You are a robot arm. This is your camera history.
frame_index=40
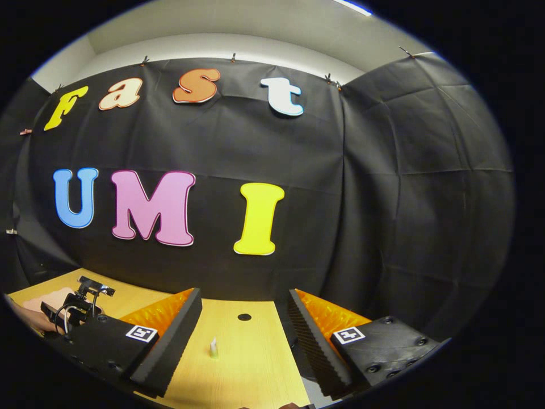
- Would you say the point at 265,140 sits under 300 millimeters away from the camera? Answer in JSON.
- {"answer": false}
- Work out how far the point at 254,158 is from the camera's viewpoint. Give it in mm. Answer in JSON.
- {"answer_mm": 655}
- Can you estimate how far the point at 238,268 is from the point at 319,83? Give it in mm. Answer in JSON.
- {"answer_mm": 1135}
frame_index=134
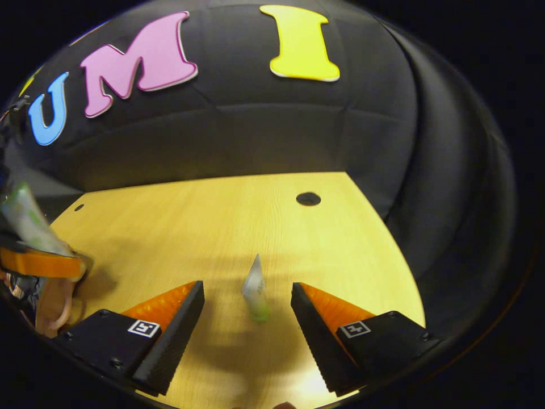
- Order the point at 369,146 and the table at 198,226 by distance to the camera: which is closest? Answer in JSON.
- {"answer": "table at 198,226"}
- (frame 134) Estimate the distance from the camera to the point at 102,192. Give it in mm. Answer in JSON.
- {"answer_mm": 497}
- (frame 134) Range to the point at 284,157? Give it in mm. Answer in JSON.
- {"answer_mm": 517}
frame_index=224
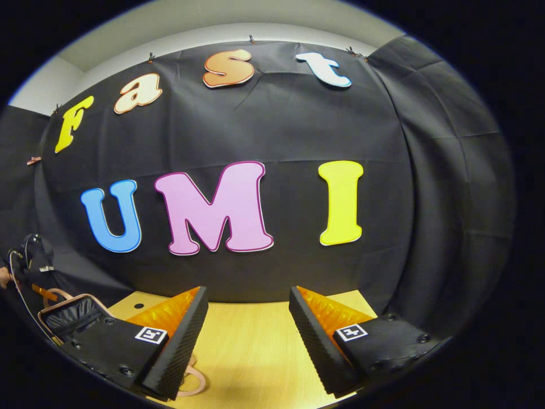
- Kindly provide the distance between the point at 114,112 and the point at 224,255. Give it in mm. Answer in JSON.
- {"answer_mm": 805}
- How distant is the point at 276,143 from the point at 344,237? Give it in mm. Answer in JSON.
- {"answer_mm": 413}
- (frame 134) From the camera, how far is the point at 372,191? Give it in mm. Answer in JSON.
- {"answer_mm": 639}
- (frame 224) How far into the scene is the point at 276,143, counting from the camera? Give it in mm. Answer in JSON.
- {"answer_mm": 521}
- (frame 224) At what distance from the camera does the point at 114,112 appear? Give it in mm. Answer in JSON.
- {"answer_mm": 428}
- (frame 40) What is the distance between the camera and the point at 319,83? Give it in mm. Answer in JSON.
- {"answer_mm": 766}
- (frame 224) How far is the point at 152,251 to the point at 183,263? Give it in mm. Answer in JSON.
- {"answer_mm": 132}
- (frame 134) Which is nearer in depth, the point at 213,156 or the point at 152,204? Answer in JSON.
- {"answer": "point at 152,204"}
